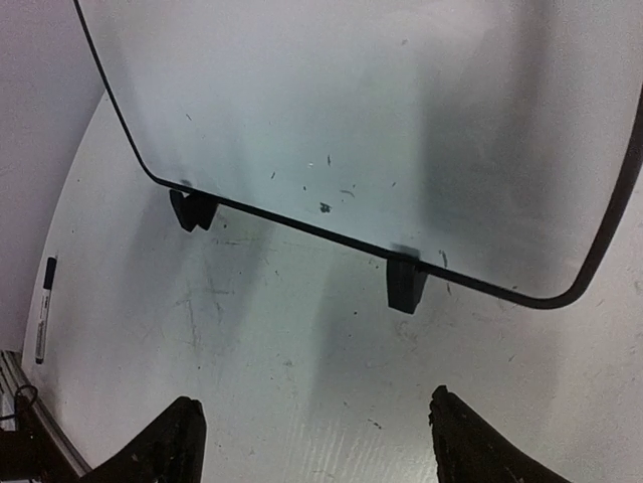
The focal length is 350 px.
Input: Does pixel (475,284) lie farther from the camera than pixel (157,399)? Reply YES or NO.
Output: NO
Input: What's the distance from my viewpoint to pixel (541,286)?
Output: Approximately 11.0 centimeters.
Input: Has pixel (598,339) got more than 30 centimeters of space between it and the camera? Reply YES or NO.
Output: NO
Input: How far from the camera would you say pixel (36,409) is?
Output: I'd estimate 31.6 centimeters.
